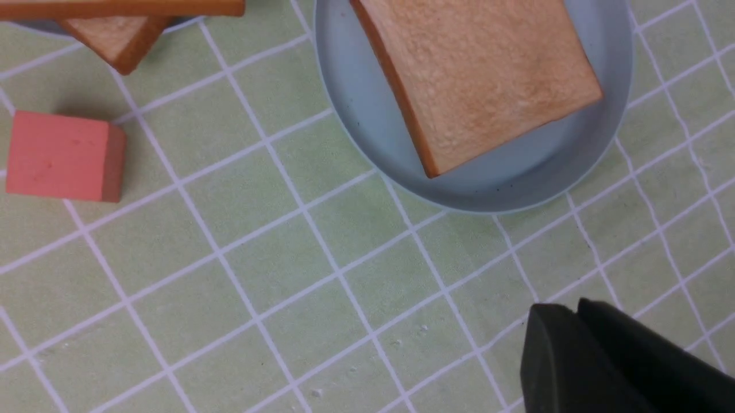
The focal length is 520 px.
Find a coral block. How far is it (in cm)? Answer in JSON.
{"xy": [67, 149], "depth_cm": 21.7}
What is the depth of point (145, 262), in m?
0.254
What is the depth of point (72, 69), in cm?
24.9
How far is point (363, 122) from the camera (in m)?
0.286
